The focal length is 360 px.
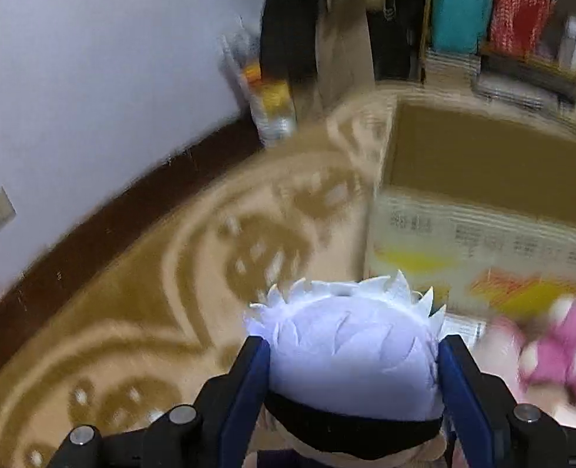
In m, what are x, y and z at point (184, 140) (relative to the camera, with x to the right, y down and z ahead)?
(-0.371, -0.327, 1.219)

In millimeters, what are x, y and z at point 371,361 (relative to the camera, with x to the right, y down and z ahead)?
(23, 36, 97)

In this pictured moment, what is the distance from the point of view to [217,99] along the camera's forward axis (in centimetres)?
124.8

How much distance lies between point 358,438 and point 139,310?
25.3cm

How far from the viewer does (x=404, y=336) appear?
0.331 ft

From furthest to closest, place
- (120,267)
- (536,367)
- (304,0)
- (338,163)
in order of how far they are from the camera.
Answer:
(304,0)
(338,163)
(120,267)
(536,367)

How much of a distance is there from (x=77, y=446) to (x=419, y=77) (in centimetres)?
132.4

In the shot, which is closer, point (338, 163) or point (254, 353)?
point (254, 353)

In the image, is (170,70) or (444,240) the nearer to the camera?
(444,240)

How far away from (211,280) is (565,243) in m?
0.279

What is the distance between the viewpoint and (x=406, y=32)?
1122mm

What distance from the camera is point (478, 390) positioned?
74 mm

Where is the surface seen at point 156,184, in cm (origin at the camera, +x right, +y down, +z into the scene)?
(-44.9, -16.6, 116.9)

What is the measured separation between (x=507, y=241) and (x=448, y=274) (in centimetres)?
5.1

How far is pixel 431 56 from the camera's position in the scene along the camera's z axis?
104.7 cm

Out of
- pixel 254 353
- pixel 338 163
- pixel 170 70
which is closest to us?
pixel 254 353

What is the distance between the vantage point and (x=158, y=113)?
107.9 centimetres

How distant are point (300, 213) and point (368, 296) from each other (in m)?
0.259

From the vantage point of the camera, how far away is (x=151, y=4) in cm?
86.0

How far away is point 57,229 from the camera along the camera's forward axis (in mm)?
924

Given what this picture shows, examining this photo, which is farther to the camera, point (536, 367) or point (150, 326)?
point (150, 326)

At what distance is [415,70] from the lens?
113.8cm

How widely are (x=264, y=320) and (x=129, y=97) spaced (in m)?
1.064
